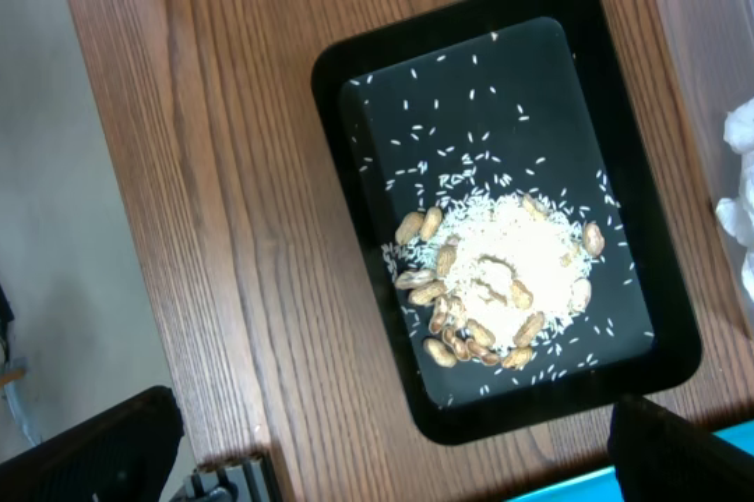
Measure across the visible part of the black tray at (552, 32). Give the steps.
Physical size ≈ 19.3 cm
Edges: (365, 255), (648, 170)
Apparent size = √((648 - 365)² + (255 - 170)²) = 295 px
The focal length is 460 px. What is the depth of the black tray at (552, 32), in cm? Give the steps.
Distance = focal length × physical size / apparent size = 460 × 19.3 / 295 = 30.1 cm
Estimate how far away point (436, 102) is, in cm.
32.3
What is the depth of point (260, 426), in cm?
34.1
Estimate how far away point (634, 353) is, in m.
0.320
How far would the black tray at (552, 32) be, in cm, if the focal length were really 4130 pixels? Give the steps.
Distance = focal length × physical size / apparent size = 4130 × 19.3 / 295 = 270.2 cm
